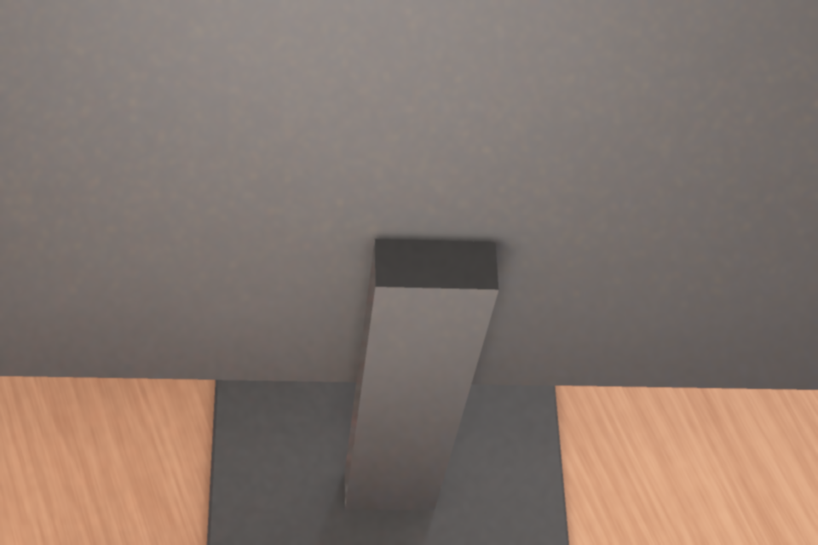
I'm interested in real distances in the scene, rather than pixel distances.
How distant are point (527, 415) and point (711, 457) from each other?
123 mm

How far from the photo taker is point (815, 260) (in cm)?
64.5

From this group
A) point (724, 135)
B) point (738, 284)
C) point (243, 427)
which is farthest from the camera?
point (243, 427)

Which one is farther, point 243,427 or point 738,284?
point 243,427

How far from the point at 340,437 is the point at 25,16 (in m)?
0.430

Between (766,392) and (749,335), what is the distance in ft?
0.721

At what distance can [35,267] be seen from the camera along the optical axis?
24.94 inches

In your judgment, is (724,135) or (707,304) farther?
(707,304)

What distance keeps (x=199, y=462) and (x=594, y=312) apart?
296 millimetres

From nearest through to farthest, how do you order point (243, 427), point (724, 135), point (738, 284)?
point (724, 135) → point (738, 284) → point (243, 427)

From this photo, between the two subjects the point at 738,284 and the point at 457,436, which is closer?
the point at 738,284

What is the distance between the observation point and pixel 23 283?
2.118 ft

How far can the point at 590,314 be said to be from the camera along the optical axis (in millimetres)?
686

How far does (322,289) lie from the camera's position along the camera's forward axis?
658mm

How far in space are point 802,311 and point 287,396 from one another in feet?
1.099

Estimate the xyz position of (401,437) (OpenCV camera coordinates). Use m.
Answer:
(-0.004, 0.090, 0.744)

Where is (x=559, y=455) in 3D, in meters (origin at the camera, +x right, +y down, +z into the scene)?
(0.095, 0.116, 0.866)

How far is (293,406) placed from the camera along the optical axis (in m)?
0.867

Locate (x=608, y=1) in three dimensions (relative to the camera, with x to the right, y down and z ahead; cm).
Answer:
(7.1, -9.7, 48.7)

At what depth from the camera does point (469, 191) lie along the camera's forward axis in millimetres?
588

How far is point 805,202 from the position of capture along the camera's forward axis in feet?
1.976

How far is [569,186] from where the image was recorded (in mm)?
587

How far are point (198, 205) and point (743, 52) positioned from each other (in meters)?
0.237
